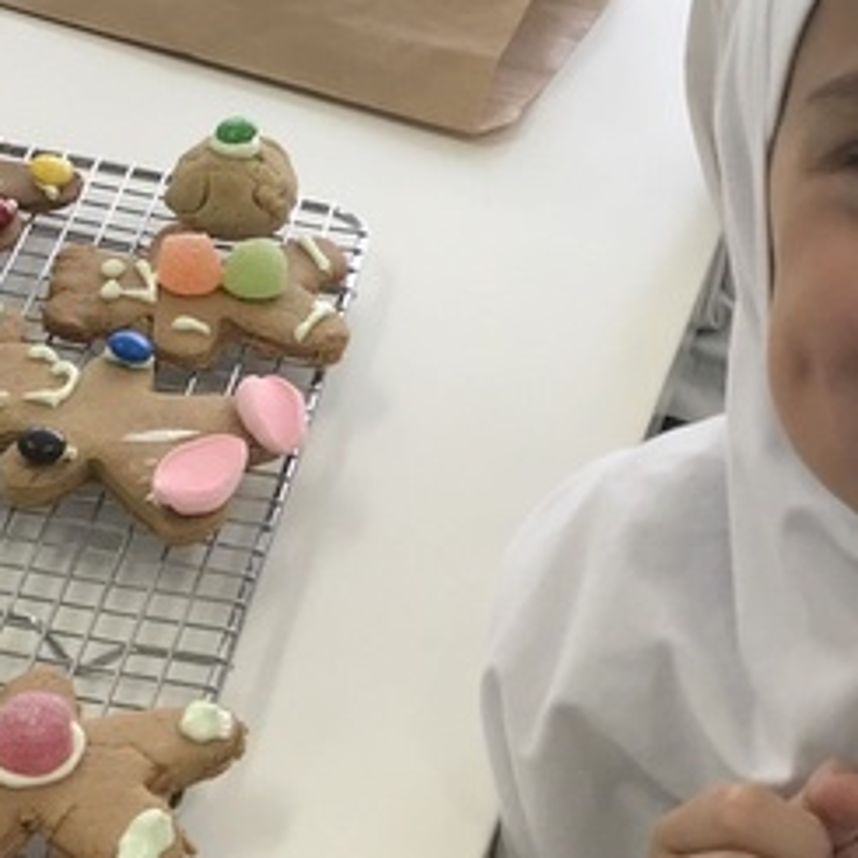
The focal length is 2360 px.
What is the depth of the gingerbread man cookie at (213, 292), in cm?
87.2
